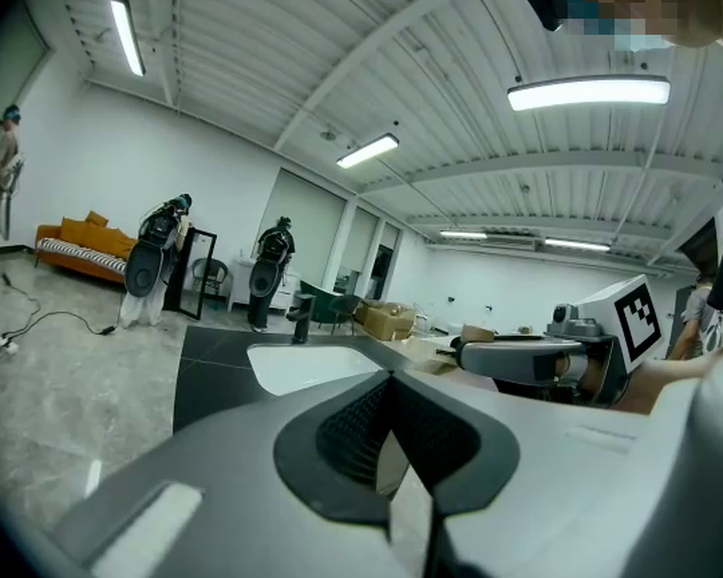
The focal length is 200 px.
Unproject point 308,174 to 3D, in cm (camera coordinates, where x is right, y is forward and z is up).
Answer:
(-104.4, 348.5, 215.3)

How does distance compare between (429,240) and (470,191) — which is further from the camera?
(429,240)

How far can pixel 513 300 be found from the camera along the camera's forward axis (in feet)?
12.767

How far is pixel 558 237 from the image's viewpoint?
2905 millimetres

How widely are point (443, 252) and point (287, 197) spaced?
159.11 inches

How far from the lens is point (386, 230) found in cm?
468.2

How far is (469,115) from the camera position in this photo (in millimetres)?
1410

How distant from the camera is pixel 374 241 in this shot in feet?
15.165

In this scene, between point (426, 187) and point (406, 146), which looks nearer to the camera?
point (406, 146)

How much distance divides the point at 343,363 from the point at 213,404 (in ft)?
1.540

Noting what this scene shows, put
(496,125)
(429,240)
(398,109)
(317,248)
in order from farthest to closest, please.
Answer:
1. (429,240)
2. (317,248)
3. (398,109)
4. (496,125)

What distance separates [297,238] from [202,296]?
2.046m

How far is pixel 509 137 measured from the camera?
144.2 centimetres

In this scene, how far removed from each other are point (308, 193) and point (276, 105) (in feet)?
5.817

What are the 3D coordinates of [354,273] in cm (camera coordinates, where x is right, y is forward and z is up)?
(-17.6, 472.7, 36.1)

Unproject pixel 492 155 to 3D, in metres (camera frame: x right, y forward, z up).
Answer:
(1.531, 1.825, 1.602)

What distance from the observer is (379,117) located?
73.08 inches

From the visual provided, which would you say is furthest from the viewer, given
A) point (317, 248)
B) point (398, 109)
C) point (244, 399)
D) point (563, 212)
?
point (317, 248)

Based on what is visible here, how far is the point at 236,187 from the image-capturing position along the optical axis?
2826mm

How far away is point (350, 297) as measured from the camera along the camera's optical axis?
132.06 inches

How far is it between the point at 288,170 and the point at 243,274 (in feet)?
6.597

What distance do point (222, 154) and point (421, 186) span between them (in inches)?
132.32

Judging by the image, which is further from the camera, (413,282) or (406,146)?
(413,282)
